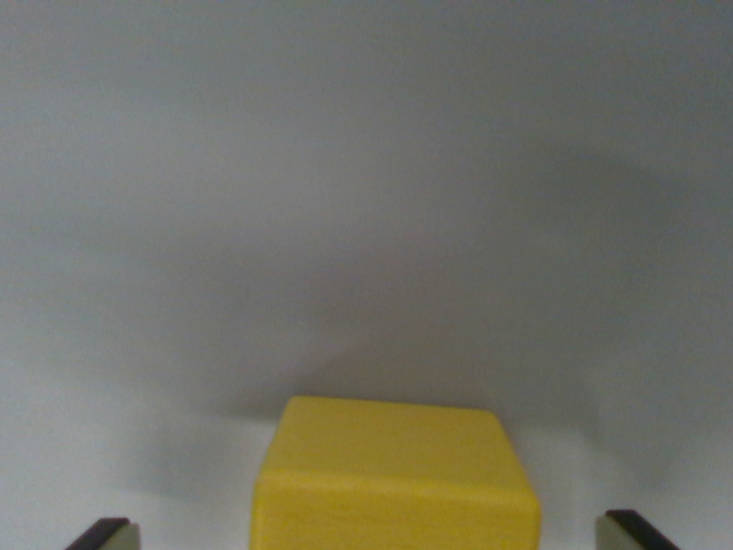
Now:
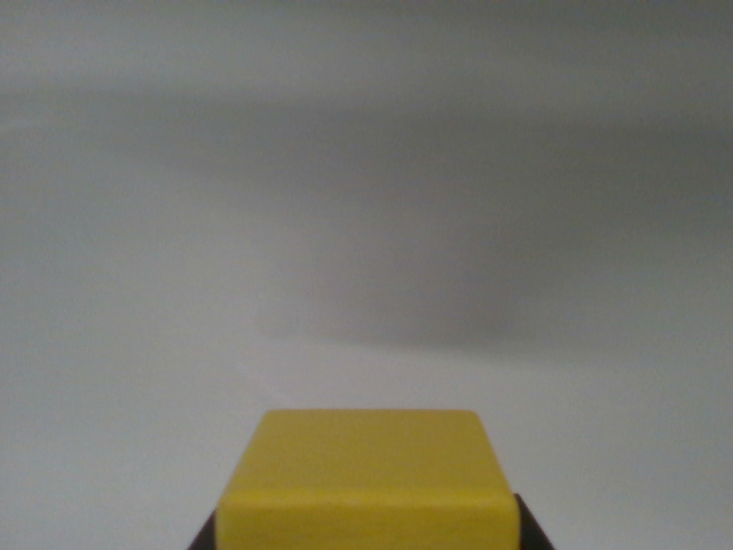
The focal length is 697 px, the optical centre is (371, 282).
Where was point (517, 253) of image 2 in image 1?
[588, 189]
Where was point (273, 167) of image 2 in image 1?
[210, 52]
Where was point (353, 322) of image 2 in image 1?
[335, 295]
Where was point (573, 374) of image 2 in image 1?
[671, 375]
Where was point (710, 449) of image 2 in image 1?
out of view
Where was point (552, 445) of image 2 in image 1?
[637, 482]
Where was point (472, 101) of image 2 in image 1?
out of view
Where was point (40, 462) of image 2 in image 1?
out of view
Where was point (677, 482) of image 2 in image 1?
out of view
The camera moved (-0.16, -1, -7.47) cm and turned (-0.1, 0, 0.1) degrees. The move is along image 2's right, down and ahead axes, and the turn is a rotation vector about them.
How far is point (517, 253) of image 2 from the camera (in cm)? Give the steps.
In image 1: (588, 189)
Lens distortion: small
With the camera's turn undone = (588, 189) rotated by (0.1, 0, -0.1) degrees = (588, 187)
Parallax in x = 588 − 517 = 71 px
Pixels from centre = 588 − 371 = 217 px
Depth = (focal length × move right − pixels from centre × move ahead) / parallax = (697 × (-0.16) − 217 × (-7.47)) / 71 = (-111.52 − (-1620.99)) / 71 = 1509.47 / 71 = 21.3 cm
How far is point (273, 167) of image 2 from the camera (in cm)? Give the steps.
In image 1: (210, 52)
Lens distortion: small
With the camera's turn undone = (210, 52) rotated by (0.1, 0, -0.1) degrees = (210, 51)
Parallax in y = 51 − 167 = -116 px
Pixels from centre = 51 − 282 = -231 px
Depth = (focal length × move down − pixels from centre × move ahead) / parallax = (697 × (-1) − (-231) × (-7.47)) / (-116) = (-697 − 1725.57) / (-116) = -2422.57 / (-116) = 20.9 cm
